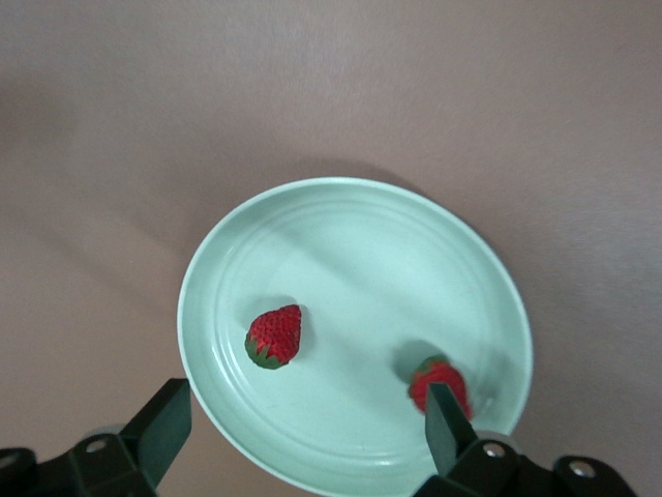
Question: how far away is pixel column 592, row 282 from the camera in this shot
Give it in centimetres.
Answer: approximately 20.8 cm

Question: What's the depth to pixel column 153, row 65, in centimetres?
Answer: approximately 22.7 cm

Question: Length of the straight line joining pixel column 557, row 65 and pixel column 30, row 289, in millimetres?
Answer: approximately 363 mm

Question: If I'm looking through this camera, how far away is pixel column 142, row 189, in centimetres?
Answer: approximately 25.0 cm

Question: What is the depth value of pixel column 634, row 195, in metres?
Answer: approximately 0.193 m

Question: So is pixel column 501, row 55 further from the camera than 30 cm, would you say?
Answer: nope

